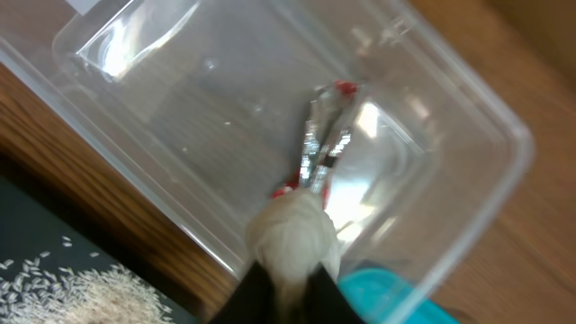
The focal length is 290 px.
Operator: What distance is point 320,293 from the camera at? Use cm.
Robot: about 6.6 centimetres
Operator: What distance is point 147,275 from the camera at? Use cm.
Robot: about 25.0 centimetres
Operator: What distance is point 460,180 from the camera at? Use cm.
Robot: about 28.5 centimetres
